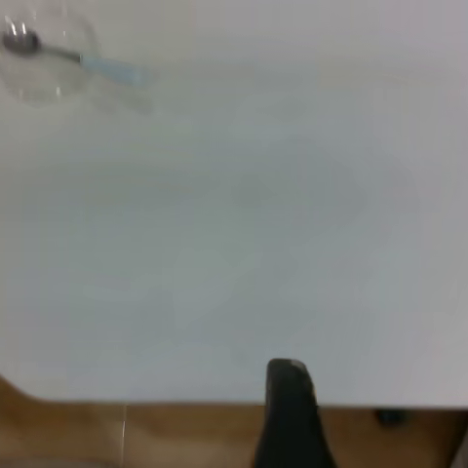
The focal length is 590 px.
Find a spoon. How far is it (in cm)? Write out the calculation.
Position in the image: (21, 41)
Edge pixels: (0, 32), (143, 84)
Apparent size = sqrt((143 - 0)^2 + (84 - 32)^2) = 152 px
True size ≈ 12.6 cm
Depth = focal length * true size / apparent size = 590 * 12.6 / 152 = 48.9 cm
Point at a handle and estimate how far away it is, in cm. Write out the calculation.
Position in the image: (124, 73)
Edge pixels: (80, 62), (150, 80)
Apparent size = sqrt((150 - 80)^2 + (80 - 62)^2) = 72 px
True size ≈ 6.1 cm
Depth = focal length * true size / apparent size = 590 * 6.1 / 72 = 50.0 cm
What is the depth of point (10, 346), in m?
0.449
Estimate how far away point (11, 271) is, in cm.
46.5
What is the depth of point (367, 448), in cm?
99.2
